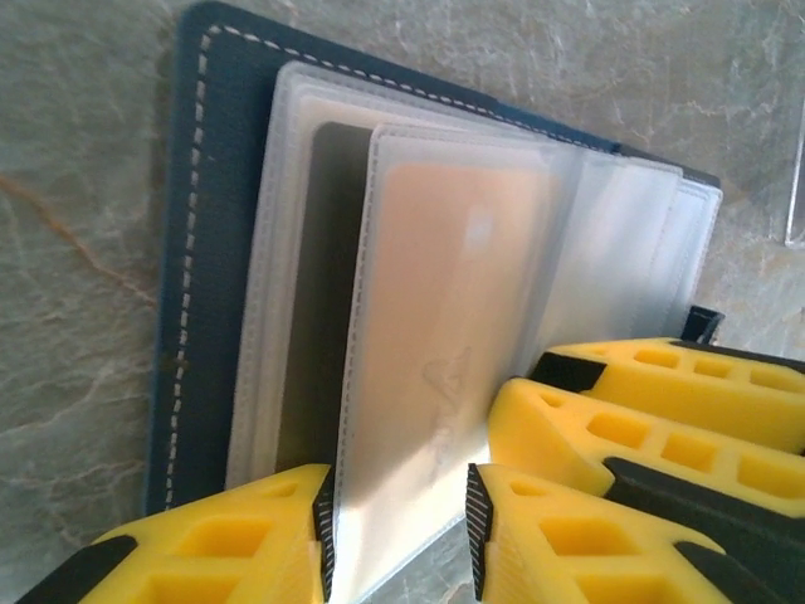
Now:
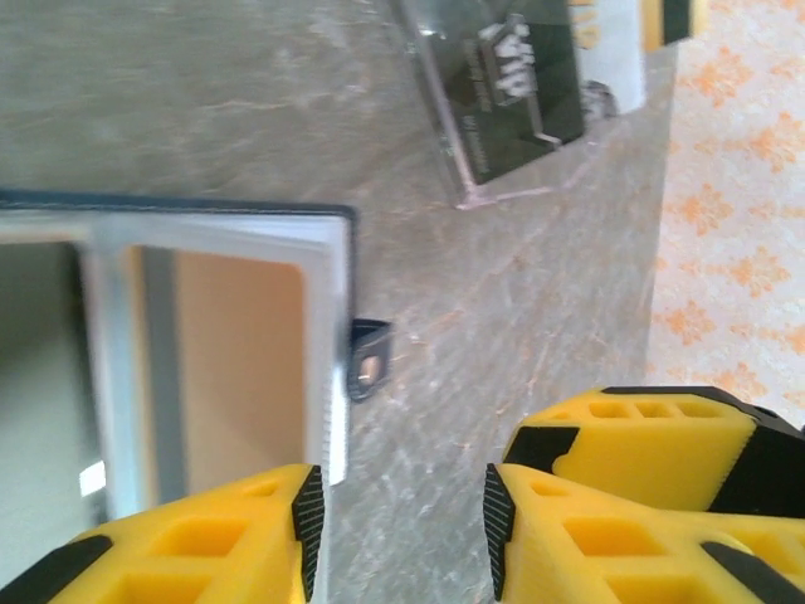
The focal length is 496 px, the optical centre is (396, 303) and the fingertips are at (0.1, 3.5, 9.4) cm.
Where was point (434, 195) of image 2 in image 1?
[773, 227]
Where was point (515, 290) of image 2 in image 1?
[790, 342]
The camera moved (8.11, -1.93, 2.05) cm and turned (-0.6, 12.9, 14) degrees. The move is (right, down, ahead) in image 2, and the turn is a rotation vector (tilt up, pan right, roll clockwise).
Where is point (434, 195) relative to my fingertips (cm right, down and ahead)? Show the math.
Same point in image 1: (773, 227)
Lens distortion: small
Corrected for the turn = (773, 227) rotated by (0.6, -12.9, -14) degrees = (597, 166)
Shift in x = 597 - 434 = 163 px
Pixels from centre = 597 - 396 = 201 px
Depth = (focal length · move right - pixels from centre · move ahead) / shift = (496 · 8.11 - 201 · 2.05) / 163 = (4022.56 - 412.05) / 163 = 3610.51 / 163 = 22.2 cm
Right of the camera = (x - centre x) · depth / focal length = (434 - 396) · 22.2 / 496 = 1.7 cm
Down from the camera = (y - centre y) · depth / focal length = (195 - 303) · 22.2 / 496 = -4.8 cm
From the fingertips = (right, down, depth) - fingertips = (1.7, -4.8, 22.2) - (0.1, 3.5, 9.4) = (1.6, -8.3, 12.8) cm
Would the fingertips close on that exact spot? no
